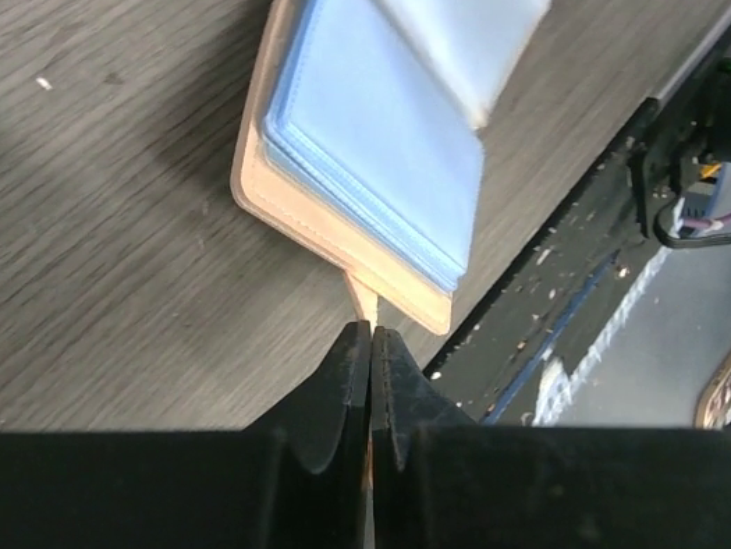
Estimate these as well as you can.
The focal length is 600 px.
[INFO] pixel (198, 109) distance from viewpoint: 15.5 cm
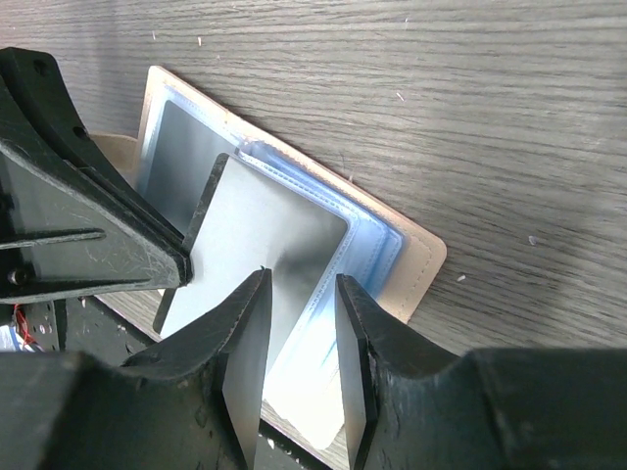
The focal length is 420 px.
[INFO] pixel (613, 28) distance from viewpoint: 9.7 cm
